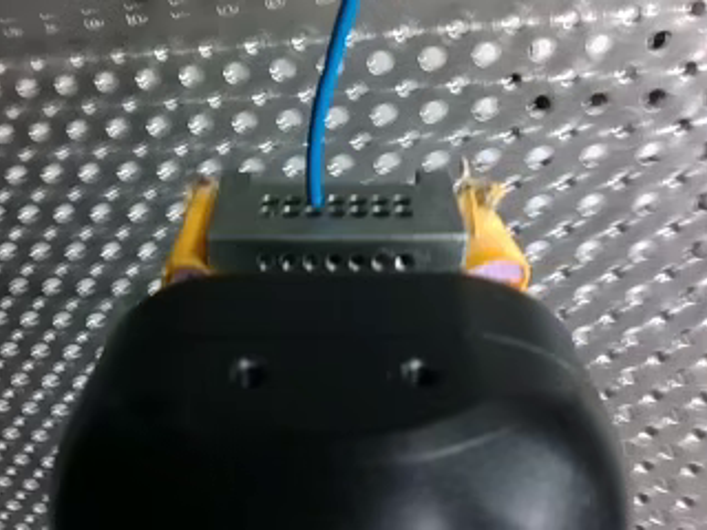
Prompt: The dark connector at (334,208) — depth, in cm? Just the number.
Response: 12.8

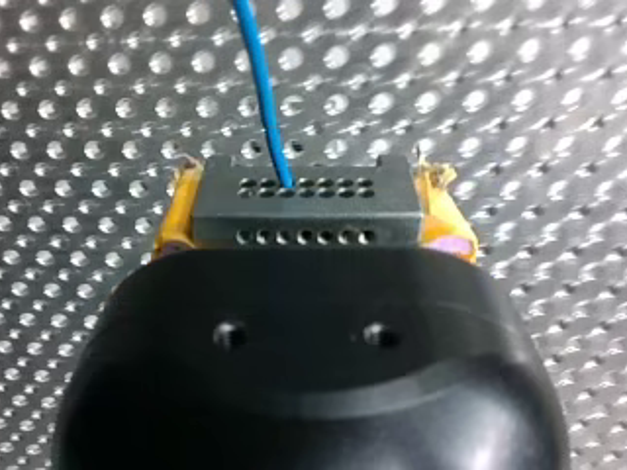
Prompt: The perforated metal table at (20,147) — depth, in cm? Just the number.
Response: 29.5

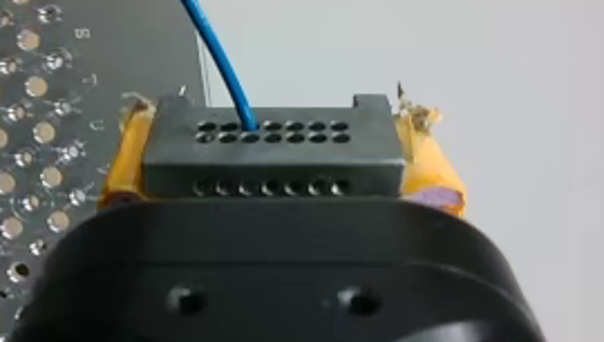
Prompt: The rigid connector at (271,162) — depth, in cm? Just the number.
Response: 11.3

